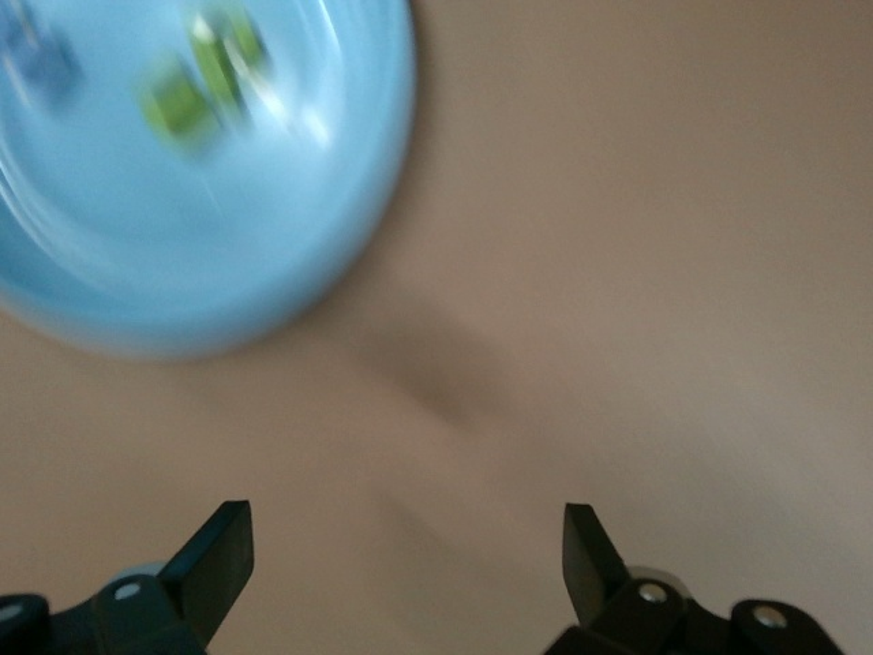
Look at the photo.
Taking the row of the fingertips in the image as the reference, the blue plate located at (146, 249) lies above it.
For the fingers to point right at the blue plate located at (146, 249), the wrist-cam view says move up.
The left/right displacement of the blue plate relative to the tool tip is 11 cm left.
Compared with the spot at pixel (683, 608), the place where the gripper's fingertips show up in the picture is higher.
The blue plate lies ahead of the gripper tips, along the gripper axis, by 5 cm.
